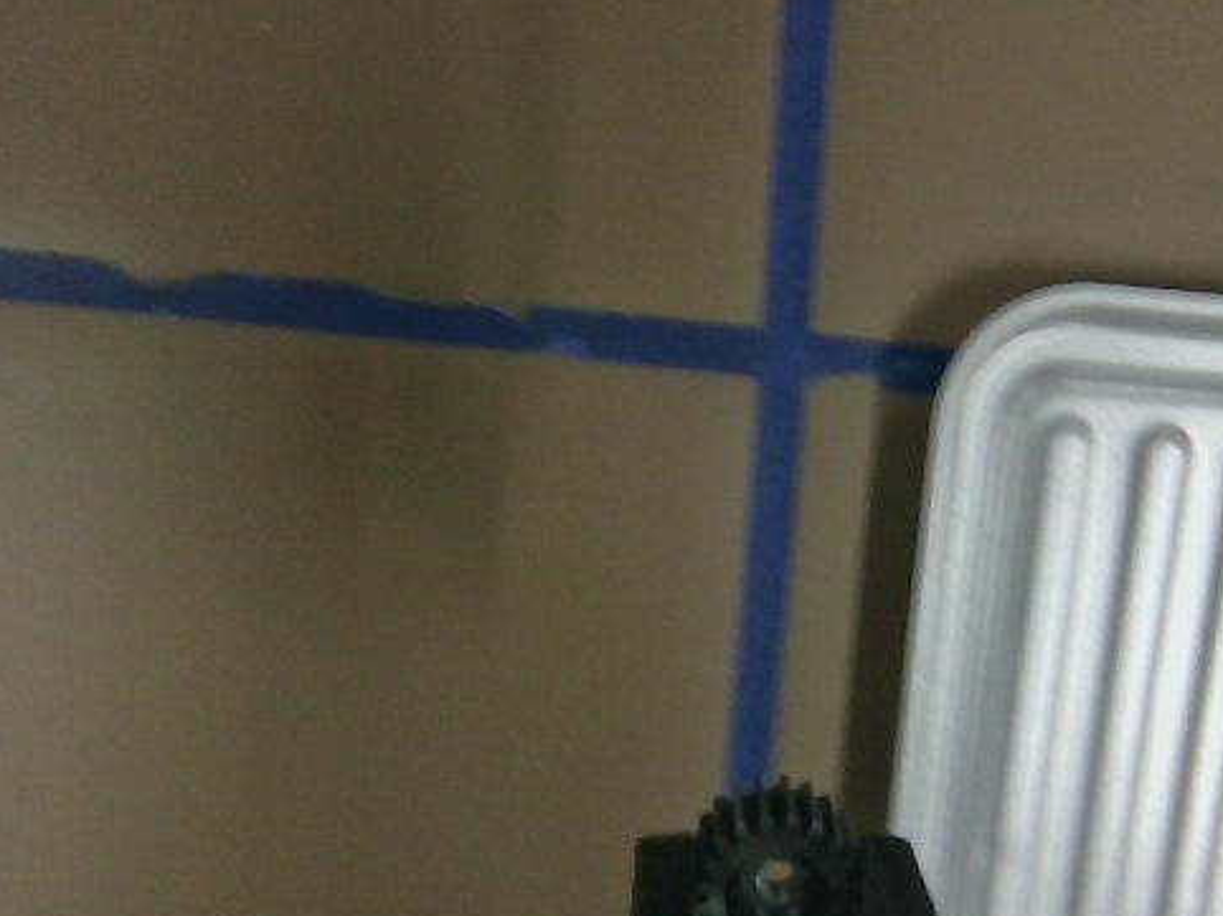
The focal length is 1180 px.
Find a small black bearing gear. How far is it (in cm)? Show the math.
Position in the image: (775, 899)
Edge pixels: (701, 872), (856, 872)
Apparent size = 856 - 701 = 155 px
Physical size: about 2.0 cm
Distance from the camera = focal length * physical size / apparent size = 1180 * 2.0 / 155 = 15.2 cm
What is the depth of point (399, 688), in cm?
25.2
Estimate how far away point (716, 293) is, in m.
0.235
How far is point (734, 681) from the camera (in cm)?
25.2
